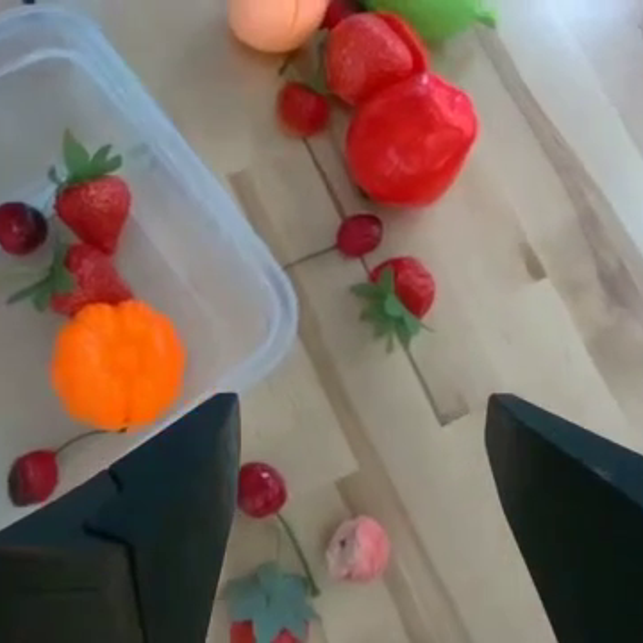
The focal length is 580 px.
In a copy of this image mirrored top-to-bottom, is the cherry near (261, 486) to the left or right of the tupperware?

Right.

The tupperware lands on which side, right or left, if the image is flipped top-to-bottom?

Left.

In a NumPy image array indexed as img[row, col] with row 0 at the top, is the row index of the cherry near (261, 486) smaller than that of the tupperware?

No.

